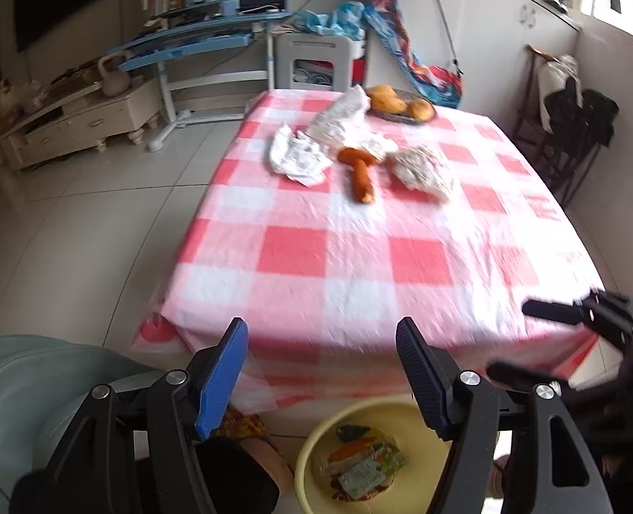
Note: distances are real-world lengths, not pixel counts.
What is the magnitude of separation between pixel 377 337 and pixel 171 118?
1.626 metres

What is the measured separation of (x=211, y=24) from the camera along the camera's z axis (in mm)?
698

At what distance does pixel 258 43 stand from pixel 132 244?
1.161 m

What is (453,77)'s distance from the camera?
1.016m

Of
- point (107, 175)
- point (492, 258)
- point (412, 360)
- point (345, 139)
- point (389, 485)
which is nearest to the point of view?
point (412, 360)

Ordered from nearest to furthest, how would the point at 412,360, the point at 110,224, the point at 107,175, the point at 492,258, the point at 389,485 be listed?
the point at 412,360 → the point at 492,258 → the point at 389,485 → the point at 110,224 → the point at 107,175

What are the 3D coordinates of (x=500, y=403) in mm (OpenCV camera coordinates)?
(57, 46, 64)

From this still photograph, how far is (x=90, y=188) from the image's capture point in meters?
1.011

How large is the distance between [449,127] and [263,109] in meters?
0.341

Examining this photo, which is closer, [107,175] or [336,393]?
[336,393]

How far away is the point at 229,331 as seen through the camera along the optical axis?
0.106 meters

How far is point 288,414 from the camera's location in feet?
1.712

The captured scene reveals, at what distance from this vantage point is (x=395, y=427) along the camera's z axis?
1.302 feet

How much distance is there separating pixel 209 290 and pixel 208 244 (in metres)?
0.050

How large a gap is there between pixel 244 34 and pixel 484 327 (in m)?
1.117

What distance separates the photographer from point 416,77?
3.390 feet

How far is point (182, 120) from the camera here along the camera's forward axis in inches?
52.50

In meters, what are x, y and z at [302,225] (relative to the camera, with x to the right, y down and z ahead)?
(-0.014, -0.030, 0.264)

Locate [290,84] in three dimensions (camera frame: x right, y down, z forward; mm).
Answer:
(-125, -826, 1151)

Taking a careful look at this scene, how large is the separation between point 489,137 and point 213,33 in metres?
1.047

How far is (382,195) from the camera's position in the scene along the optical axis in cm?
30.0

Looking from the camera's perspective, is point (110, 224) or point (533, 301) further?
point (110, 224)
